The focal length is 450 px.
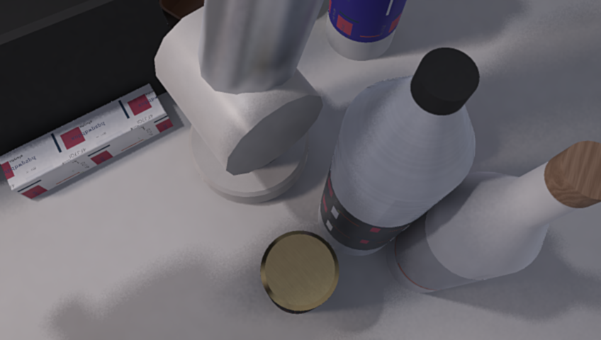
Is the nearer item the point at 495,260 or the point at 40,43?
the point at 495,260

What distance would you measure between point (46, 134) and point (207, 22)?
286 millimetres

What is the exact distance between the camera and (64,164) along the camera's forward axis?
19.25 inches

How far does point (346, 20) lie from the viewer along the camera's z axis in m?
0.520

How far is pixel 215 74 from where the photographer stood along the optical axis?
34.2cm

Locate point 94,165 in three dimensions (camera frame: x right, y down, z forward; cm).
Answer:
(-23.7, -0.5, 52.4)

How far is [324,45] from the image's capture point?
0.588 m

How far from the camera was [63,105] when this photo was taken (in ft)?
1.601

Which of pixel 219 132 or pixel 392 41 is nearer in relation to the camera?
pixel 219 132

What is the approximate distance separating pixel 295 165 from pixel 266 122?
151 mm

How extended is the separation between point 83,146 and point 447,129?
0.401 metres

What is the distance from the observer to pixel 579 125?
0.562m

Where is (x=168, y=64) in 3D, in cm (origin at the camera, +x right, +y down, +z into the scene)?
(-11.0, -8.7, 37.7)

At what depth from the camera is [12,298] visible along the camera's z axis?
47.7cm

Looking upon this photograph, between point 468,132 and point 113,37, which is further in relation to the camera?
point 113,37

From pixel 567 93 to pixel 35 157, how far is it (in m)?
0.634

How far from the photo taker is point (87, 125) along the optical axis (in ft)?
1.648
